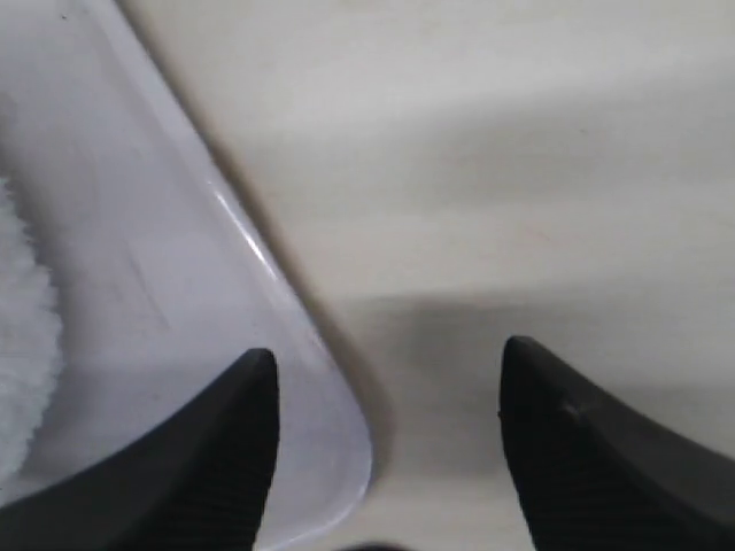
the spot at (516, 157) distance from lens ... 0.147 m.
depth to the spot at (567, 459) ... 0.083 m.
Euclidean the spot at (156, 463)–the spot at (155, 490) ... 0.008 m.
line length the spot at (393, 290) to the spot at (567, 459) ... 0.084 m.
